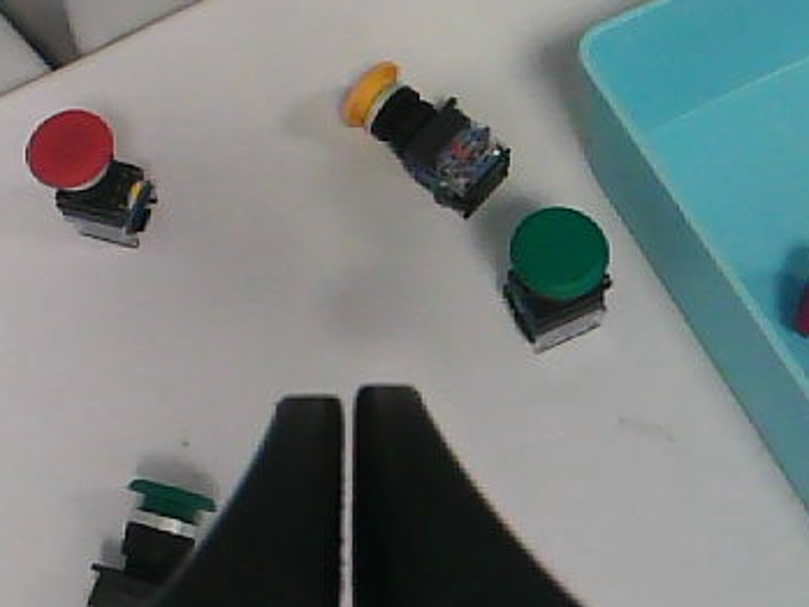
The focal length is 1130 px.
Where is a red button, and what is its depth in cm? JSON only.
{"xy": [70, 149], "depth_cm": 49.4}
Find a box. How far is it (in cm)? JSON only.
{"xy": [782, 105], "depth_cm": 53.3}
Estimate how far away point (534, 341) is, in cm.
49.2
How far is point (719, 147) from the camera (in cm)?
52.7
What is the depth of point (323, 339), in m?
0.518
